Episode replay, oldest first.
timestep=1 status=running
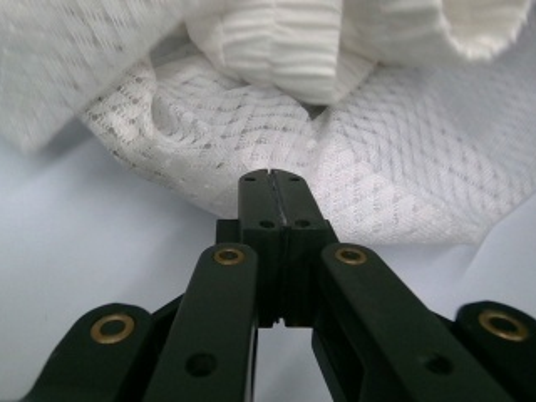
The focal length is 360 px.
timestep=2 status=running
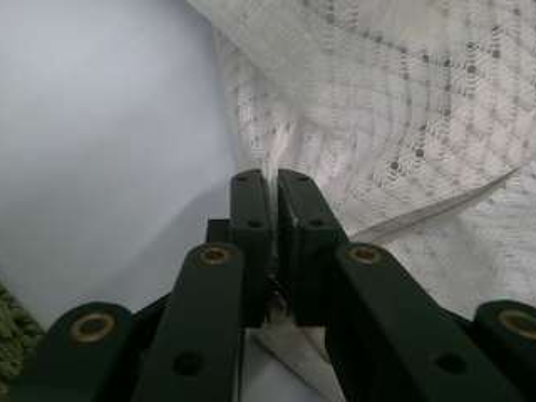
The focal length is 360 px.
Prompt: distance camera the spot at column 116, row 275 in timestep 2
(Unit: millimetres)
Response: 104 mm

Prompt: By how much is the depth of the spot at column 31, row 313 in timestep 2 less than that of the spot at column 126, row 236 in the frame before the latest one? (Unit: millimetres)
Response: 28 mm

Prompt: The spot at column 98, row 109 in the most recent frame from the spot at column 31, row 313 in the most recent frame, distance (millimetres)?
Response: 65 mm

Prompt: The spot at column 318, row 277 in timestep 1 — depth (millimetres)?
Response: 74 mm

